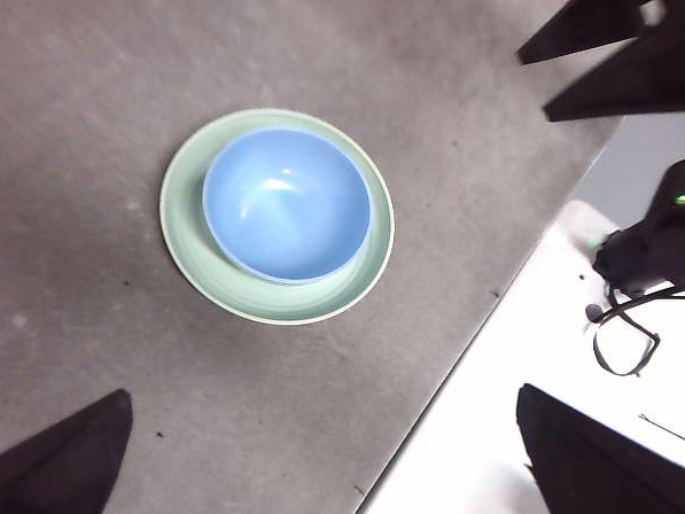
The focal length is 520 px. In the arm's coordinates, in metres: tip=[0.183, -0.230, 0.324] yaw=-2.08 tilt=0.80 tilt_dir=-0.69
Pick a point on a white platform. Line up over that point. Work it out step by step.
White platform: pixel (459, 490)
Where the gripper would land: (257, 476)
Gap right in the image ≈ 0.164 m
Gap up in the image ≈ -0.009 m
Image right, in the arm's axes = (cos(yaw), sin(yaw)) = (cos(-2.08), sin(-2.08)) = (-0.487, -0.873)
Image up, in the arm's axes = (-sin(yaw), cos(yaw)) = (0.873, -0.487)
Move = gap right * image right + gap up * image up = 0.164 * (-0.487, -0.873) + (-0.009) * (0.873, -0.487) = (-0.088, -0.139) m
New position = tip + move = (0.183, -0.230) + (-0.088, -0.139) = (0.095, -0.369) m
Length of the move = sqrt((-0.088)^2 + (-0.139)^2) = 0.165 m
Lined up to begin with (within 0.02 m)? 0.165 >= 0.02, so no
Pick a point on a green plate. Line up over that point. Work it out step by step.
Green plate: pixel (255, 298)
Where the gripper would land: (257, 476)
Gap right in the image ≈ -0.010 m
Gap up in the image ≈ 0.137 m
Image right, in the arm's axes = (cos(yaw), sin(yaw)) = (cos(-2.08), sin(-2.08)) = (-0.487, -0.873)
Image up, in the arm's axes = (-sin(yaw), cos(yaw)) = (0.873, -0.487)
Move = gap right * image right + gap up * image up = -0.010 * (-0.487, -0.873) + 0.137 * (0.873, -0.487) = (0.124, -0.058) m
New position = tip + move = (0.183, -0.230) + (0.124, -0.058) = (0.307, -0.288) m
Length of the move = sqrt(0.124^2 + (-0.058)^2) = 0.137 m
Lined up to begin with (within 0.02 m)? 0.137 >= 0.02, so no
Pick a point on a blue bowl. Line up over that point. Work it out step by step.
Blue bowl: pixel (286, 197)
Where the gripper would land: (257, 476)
Gap right in the image ≈ 0.013 m
Gap up in the image ≈ 0.232 m
Image right, in the arm's axes = (cos(yaw), sin(yaw)) = (cos(-2.08), sin(-2.08)) = (-0.487, -0.873)
Image up, in the arm's axes = (-sin(yaw), cos(yaw)) = (0.873, -0.487)
Move = gap right * image right + gap up * image up = 0.013 * (-0.487, -0.873) + 0.232 * (0.873, -0.487) = (0.196, -0.124) m
New position = tip + move = (0.183, -0.230) + (0.196, -0.124) = (0.379, -0.354) m
Length of the move = sqrt(0.196^2 + (-0.124)^2) = 0.232 m
Lined up to begin with (within 0.02 m)? 0.232 >= 0.02, so no
